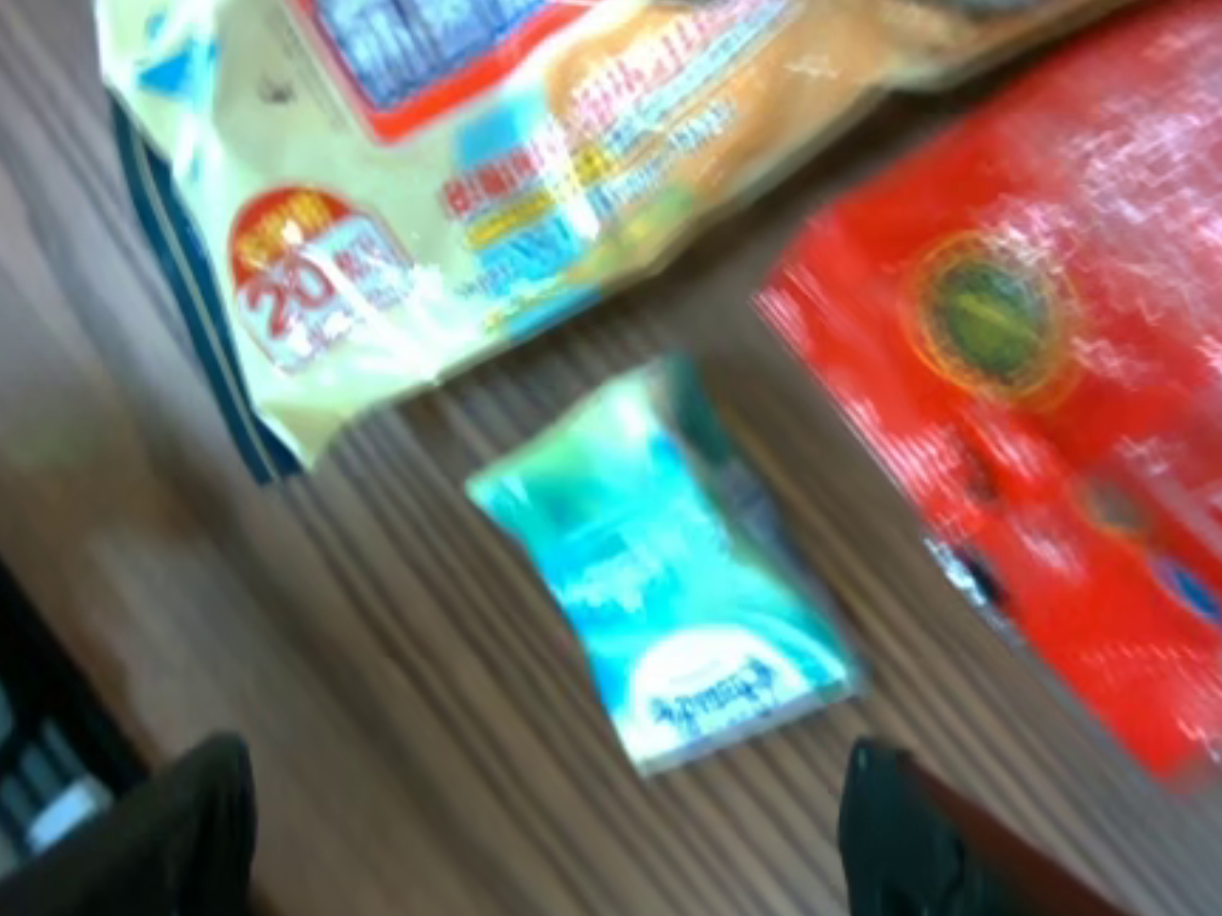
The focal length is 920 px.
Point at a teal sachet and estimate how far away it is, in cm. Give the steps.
Location: (684, 613)
Endpoints: (569, 409), (762, 730)
Apparent size = √((762 - 569)² + (730 - 409)²) = 375 px
Physical size ≈ 7.4 cm
Distance = focal length · physical size / apparent size = 920 · 7.4 / 375 = 18.2 cm
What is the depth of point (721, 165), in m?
0.171
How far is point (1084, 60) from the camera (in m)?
0.140
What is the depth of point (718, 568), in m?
0.174
